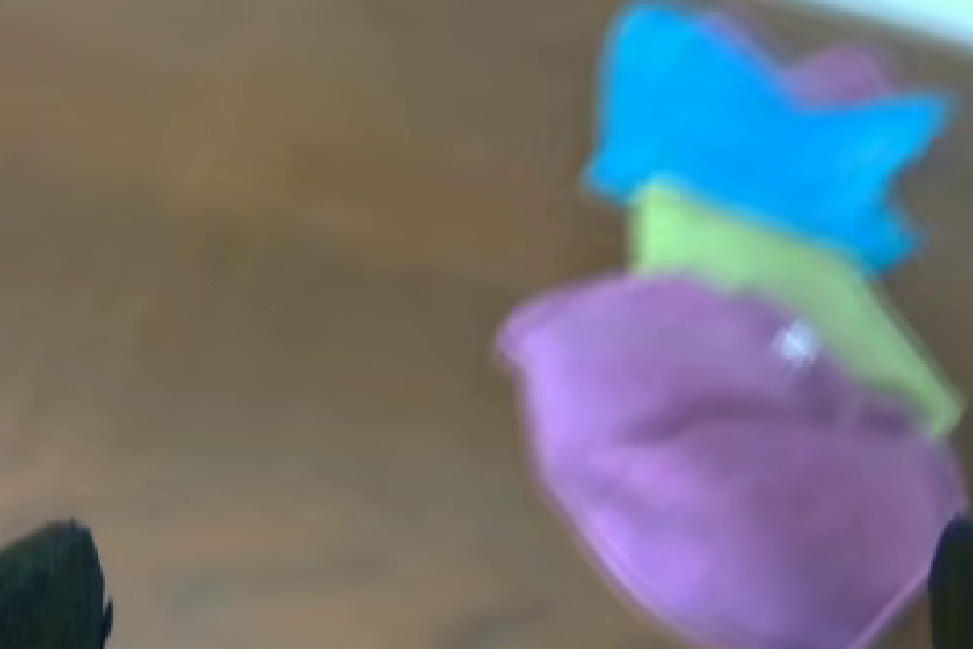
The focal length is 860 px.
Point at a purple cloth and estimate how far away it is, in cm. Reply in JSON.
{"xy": [750, 484], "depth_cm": 45.9}
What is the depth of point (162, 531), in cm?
44.1
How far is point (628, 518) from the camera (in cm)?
46.2
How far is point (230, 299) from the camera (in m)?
0.512
